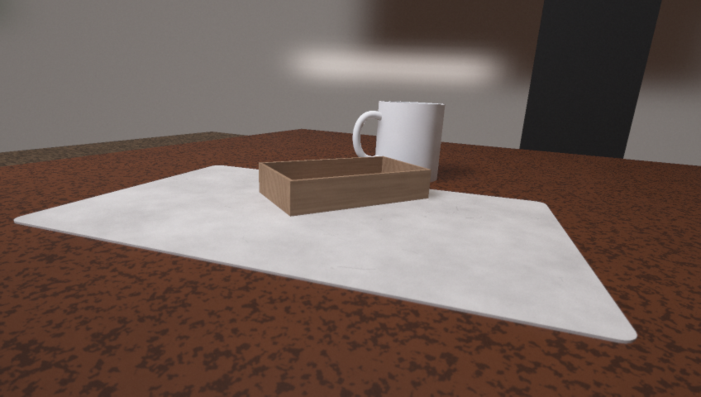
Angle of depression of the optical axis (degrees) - 16 deg
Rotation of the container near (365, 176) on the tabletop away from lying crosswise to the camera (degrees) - 31 deg
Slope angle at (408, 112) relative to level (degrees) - 90 deg
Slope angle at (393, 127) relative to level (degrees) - 90 deg
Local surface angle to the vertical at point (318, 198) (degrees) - 0 deg
